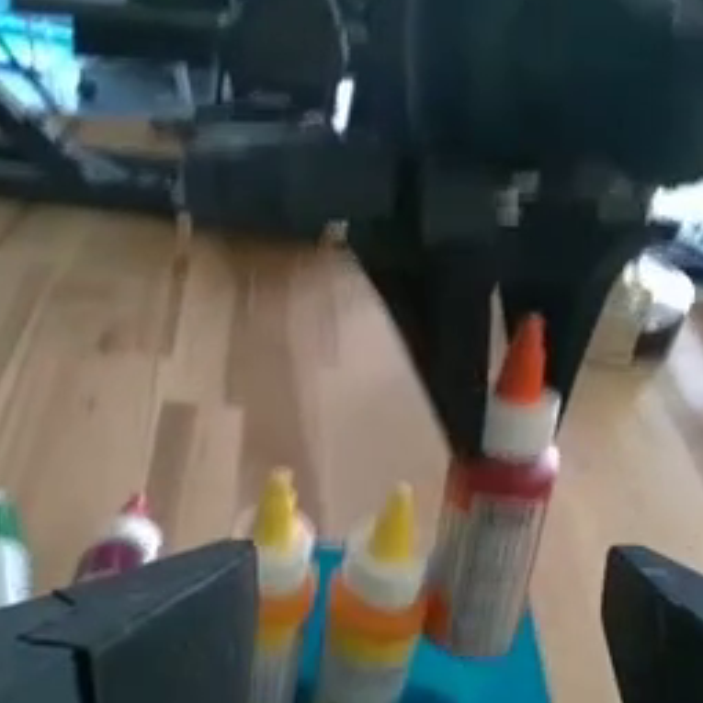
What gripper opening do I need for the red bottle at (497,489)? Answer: 32 mm
